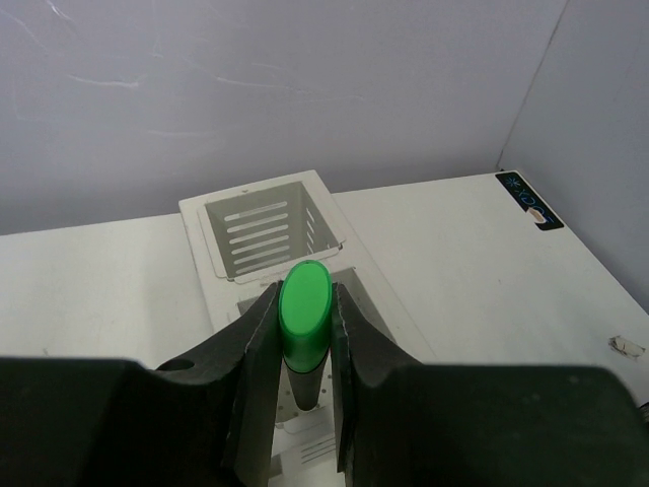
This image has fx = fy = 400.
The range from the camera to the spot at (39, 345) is 34.2 cm.
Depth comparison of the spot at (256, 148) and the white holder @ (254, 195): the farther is the spot at (256, 148).
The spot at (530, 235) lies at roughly 46.5 cm from the camera.
